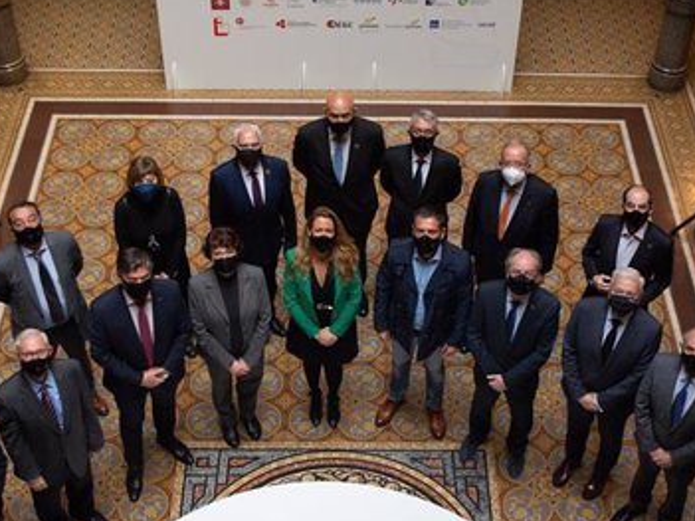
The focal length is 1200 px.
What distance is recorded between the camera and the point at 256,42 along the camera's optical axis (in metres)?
9.98

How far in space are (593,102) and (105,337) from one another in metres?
5.37

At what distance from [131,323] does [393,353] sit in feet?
5.86

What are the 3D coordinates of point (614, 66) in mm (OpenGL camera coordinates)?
(2359, 1712, -10617)

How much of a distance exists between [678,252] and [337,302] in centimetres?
330

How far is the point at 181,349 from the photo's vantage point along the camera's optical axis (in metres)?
6.57

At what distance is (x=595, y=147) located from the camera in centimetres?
971

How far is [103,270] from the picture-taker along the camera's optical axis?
334 inches

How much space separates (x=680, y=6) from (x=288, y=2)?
320 centimetres

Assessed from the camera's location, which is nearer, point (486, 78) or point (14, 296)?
point (14, 296)

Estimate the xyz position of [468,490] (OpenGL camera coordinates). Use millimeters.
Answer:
(718, -1366, -7093)

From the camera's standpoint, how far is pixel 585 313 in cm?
632

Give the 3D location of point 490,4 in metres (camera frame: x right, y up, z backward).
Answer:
(1.16, 2.08, -9.78)

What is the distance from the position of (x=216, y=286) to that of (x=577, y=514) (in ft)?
8.18

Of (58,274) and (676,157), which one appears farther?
(676,157)

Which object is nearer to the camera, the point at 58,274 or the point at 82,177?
the point at 58,274

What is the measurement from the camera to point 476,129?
988 cm

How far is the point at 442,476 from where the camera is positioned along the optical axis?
7168 mm

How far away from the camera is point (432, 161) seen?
7.30 meters

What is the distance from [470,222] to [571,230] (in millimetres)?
1873

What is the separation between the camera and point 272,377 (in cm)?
779
